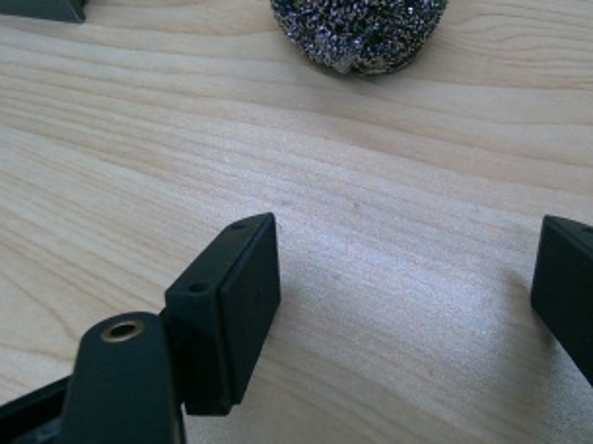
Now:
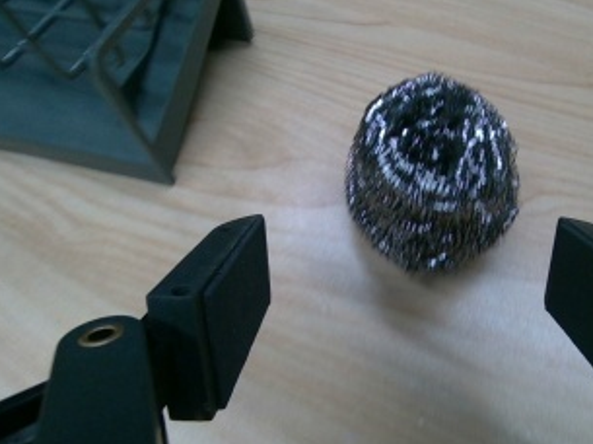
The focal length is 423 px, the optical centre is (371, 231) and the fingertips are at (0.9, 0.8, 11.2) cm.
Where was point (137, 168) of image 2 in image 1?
[41, 9]
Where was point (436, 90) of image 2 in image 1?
out of view
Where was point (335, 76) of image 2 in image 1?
out of view
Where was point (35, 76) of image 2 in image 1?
out of view
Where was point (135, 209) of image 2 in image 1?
[37, 44]
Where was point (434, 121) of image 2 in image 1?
out of view
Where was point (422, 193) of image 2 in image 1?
out of view
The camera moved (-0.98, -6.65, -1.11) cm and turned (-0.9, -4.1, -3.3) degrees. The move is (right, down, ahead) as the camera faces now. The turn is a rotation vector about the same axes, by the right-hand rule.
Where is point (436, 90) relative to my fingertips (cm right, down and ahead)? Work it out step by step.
In image 1: out of view, so can't triangulate
Estimated depth: about 12.6 cm
Right of the camera = (x - centre x) * depth / focal length = (436 - 371) * 12.6 / 423 = 1.9 cm
Down from the camera = (y - centre y) * depth / focal length = (90 - 231) * 12.6 / 423 = -4.2 cm
Offset = (right, down, depth) - fingertips = (1.9, -4.2, 12.6) - (0.9, 0.8, 11.2) = (1.0, -5.0, 1.4) cm
Would closing now pinch that exact spot? no
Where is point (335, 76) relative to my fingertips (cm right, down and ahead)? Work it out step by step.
In image 1: out of view, so can't triangulate
Estimated depth: about 19.9 cm
Right of the camera = (x - centre x) * depth / focal length = (335 - 371) * 19.9 / 423 = -1.7 cm
Down from the camera = (y - centre y) * depth / focal length = (76 - 231) * 19.9 / 423 = -7.3 cm
Offset = (right, down, depth) - fingertips = (-1.7, -7.3, 19.9) - (0.9, 0.8, 11.2) = (-2.6, -8.1, 8.7) cm
Would closing now pinch that exact spot? no
